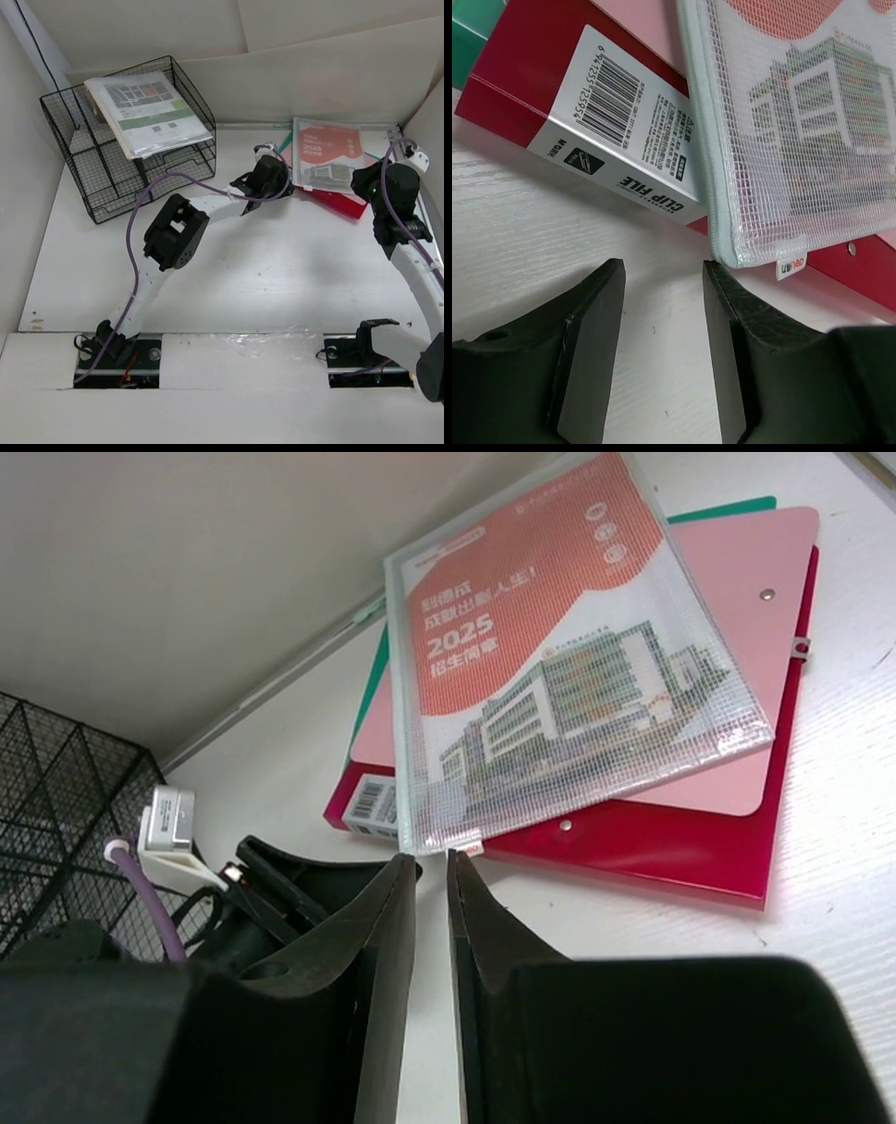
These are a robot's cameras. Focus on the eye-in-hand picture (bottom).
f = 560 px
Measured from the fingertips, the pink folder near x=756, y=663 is 26.6 centimetres away.
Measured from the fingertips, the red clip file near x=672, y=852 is 20.2 centimetres away.
